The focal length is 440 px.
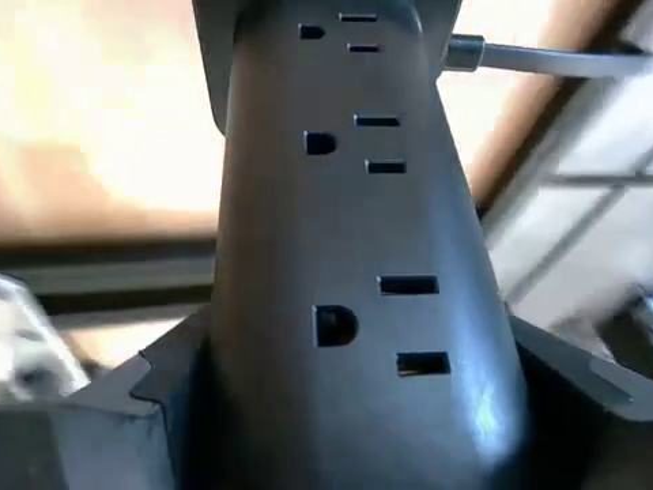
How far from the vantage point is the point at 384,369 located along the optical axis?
0.213ft

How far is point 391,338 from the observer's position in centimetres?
6.7

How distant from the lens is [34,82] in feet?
0.570

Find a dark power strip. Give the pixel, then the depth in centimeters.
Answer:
(353,162), 8.6 centimeters

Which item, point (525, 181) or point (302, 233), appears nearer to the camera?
point (302, 233)

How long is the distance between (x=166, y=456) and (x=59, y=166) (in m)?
0.188

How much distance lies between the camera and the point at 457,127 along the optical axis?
24.5cm

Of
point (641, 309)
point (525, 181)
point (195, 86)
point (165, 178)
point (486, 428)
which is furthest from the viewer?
point (641, 309)

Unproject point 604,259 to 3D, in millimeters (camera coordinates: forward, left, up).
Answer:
(2316, -1455, -75)

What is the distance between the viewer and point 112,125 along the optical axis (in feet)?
0.648

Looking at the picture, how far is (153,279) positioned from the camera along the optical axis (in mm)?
267

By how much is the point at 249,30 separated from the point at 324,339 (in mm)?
83

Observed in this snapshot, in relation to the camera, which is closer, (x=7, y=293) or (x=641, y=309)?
(x=7, y=293)

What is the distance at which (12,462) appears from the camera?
1.46 inches

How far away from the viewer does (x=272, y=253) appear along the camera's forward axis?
7.6cm

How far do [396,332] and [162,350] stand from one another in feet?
0.134

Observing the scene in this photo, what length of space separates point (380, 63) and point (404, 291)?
0.055m

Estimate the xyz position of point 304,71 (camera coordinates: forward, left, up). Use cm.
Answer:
(9.8, 0.5, 3.9)
